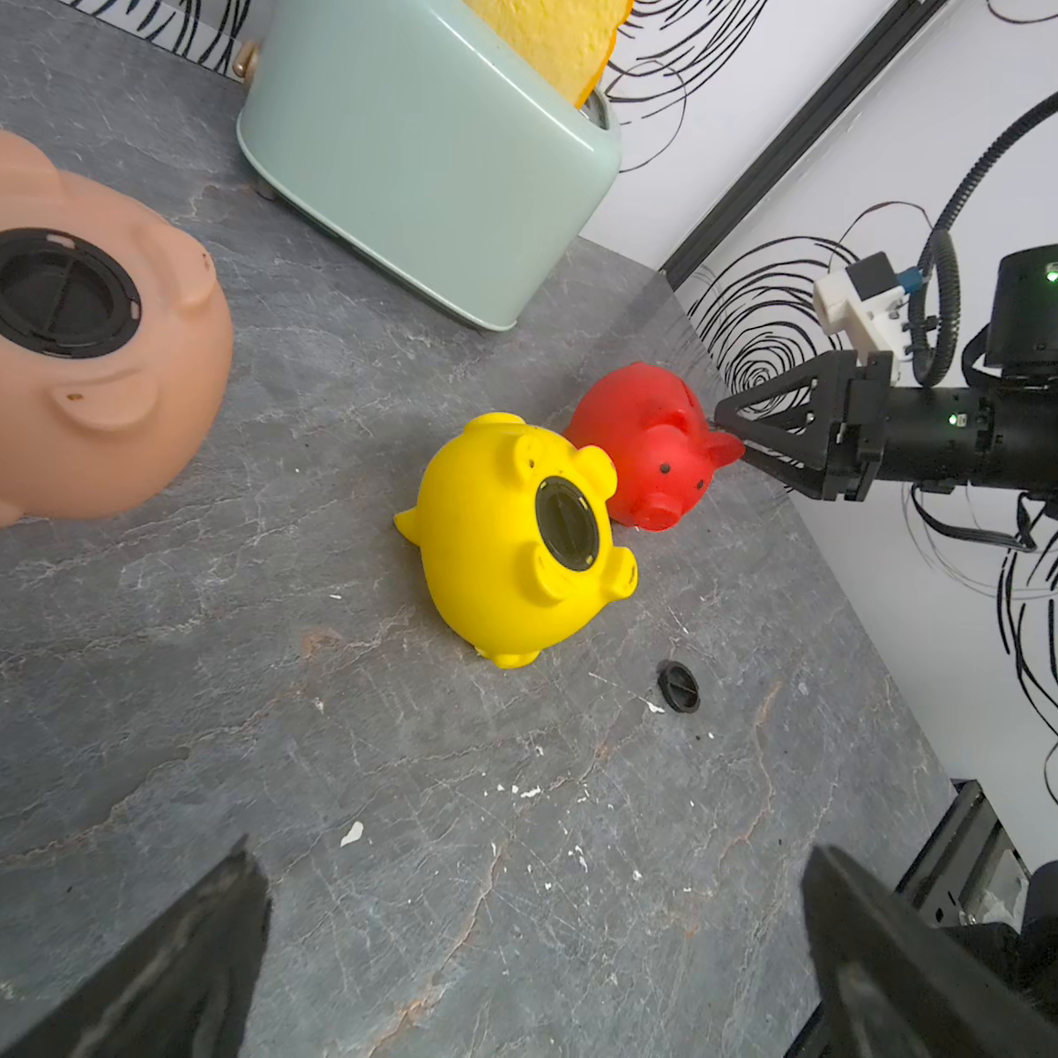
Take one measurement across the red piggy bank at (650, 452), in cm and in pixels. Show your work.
True size: about 11.2 cm
Edge pixels: (590, 389), (698, 502)
Size in the image = sqrt((698 - 590)^2 + (502 - 389)^2) = 156 px
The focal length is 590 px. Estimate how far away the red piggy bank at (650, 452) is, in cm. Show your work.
Depth = focal length * true size / size in the image = 590 * 11.2 / 156 = 42.4 cm
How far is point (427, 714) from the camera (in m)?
0.30
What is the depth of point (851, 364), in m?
0.36
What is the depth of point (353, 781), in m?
0.26
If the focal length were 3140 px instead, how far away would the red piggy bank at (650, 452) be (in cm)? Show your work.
Depth = focal length * true size / size in the image = 3140 * 11.2 / 156 = 225.4 cm
